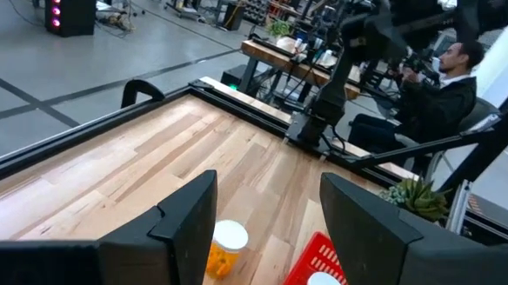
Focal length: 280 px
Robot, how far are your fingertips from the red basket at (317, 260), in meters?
Approx. 0.30 m.
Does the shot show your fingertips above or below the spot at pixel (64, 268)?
Above.
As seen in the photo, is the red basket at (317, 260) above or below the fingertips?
Below.
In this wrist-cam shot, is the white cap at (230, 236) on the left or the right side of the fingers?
Left.
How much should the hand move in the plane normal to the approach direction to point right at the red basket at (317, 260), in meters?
Right: 0.08 m, down: 0.22 m.
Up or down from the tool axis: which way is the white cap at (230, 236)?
Down.
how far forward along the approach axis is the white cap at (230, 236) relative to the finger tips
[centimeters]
Approx. 19 cm.
